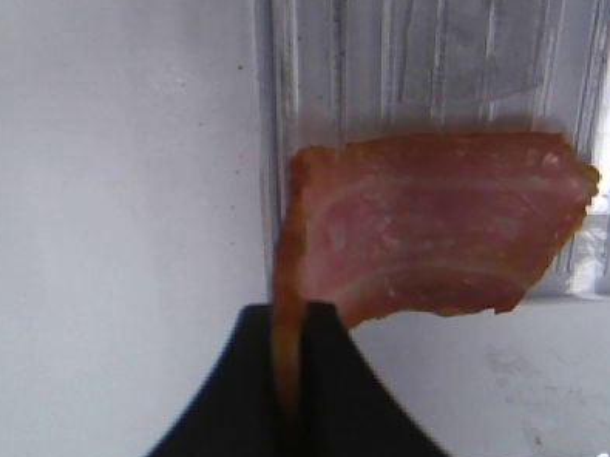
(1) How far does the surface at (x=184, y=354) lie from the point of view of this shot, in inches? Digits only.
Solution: 7.8
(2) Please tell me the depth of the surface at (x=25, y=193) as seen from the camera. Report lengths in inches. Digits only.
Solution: 6.7
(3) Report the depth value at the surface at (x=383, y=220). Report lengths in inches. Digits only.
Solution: 6.8
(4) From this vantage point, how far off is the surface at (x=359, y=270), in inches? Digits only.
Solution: 6.9
